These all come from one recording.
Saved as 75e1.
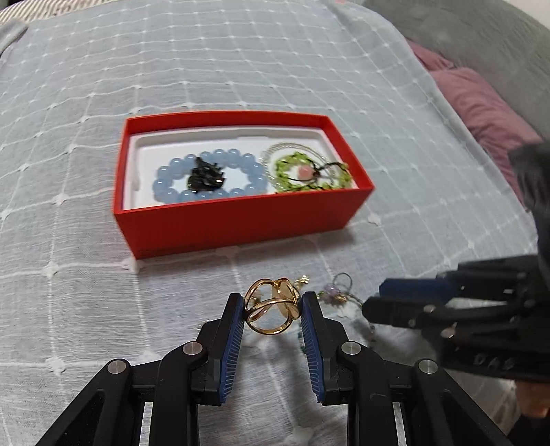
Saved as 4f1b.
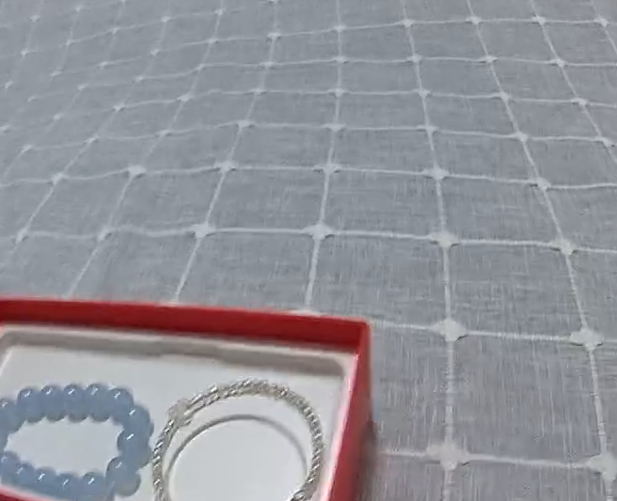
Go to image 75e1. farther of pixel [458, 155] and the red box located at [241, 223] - Pixel [458, 155].
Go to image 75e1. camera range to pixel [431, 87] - 46.8 cm.
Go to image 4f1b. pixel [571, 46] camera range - 52.5 cm.
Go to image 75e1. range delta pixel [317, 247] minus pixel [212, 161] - 3.3 cm.
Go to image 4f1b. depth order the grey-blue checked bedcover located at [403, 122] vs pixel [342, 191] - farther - The grey-blue checked bedcover located at [403, 122].
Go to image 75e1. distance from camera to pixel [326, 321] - 9.6 cm.
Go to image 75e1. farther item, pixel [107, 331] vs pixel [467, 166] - Pixel [467, 166].
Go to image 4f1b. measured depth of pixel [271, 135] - 45.1 cm.
